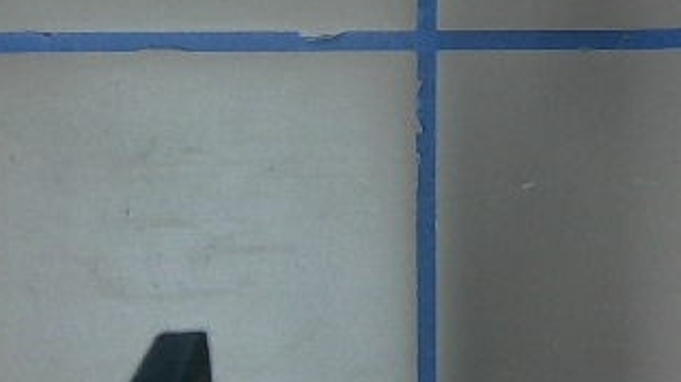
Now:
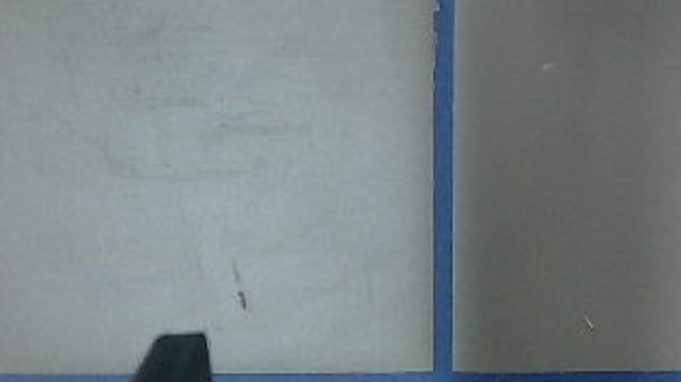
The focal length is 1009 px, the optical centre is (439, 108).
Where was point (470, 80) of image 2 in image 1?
[452, 200]
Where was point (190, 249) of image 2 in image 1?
hidden
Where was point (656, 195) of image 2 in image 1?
[635, 311]
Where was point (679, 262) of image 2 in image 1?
[659, 378]
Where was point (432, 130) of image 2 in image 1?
[415, 249]
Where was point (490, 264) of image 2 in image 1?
[473, 381]
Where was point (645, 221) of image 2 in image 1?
[625, 337]
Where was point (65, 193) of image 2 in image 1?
[54, 313]
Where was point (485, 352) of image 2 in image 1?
out of view
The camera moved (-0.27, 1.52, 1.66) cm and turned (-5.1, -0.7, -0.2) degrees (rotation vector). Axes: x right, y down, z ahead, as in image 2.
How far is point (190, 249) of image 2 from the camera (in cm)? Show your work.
Match in image 1: hidden, so can't triangulate
Depth by eye ≈ 51.0 cm
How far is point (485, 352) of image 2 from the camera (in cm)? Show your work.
Match in image 1: out of view, so can't triangulate
Depth by eye ≈ 51.9 cm
